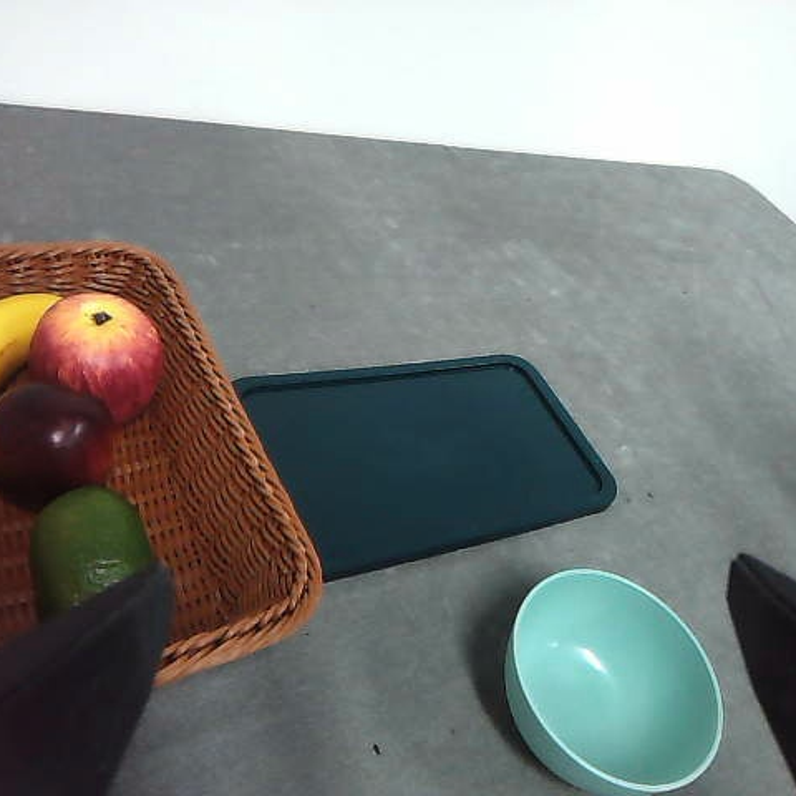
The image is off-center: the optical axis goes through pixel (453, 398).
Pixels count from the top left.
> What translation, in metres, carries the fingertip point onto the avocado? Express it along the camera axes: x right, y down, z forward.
-0.165, 0.037, 0.216
